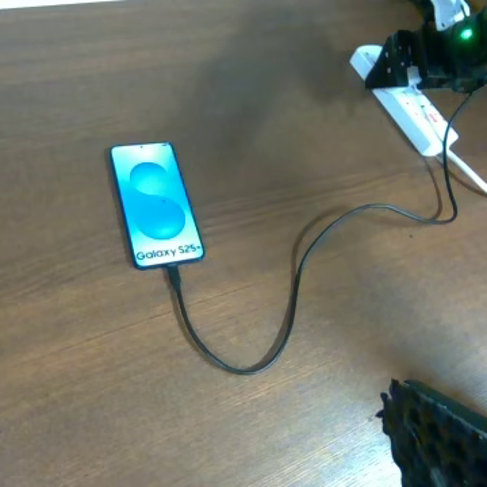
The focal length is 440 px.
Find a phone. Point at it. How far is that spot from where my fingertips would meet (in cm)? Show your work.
Where the fingertips would meet: at (186, 400), depth ≈ 9.5 cm
Phone: at (165, 241), depth ≈ 46.3 cm
Forward = object depth - fingertip depth = 46.3 - 9.5 = 36.8 cm
Right of the fingertips ≈ -2.6 cm
Down from the fingertips ≈ -3.7 cm
Straight-line distance = sqrt(forward^2 + right^2 + down^2) = sqrt(36.8^2 + (-2.6)^2 + (-3.7)^2) = 37.1 cm
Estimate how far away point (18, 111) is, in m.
0.52
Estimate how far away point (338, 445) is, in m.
0.40
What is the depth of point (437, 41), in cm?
53.0
